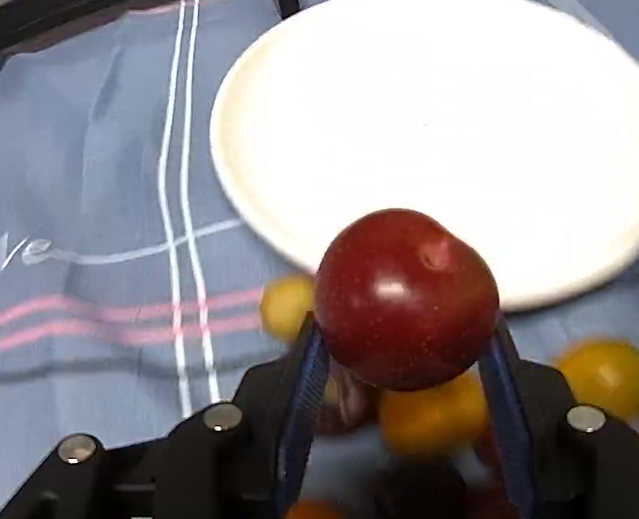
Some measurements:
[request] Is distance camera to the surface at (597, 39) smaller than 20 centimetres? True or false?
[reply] False
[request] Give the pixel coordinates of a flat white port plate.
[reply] No flat white port plate visible
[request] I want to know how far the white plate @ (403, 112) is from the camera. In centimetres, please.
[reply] 27.8
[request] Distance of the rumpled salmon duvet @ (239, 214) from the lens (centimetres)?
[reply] Not visible
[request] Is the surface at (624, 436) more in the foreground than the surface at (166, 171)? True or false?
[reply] True
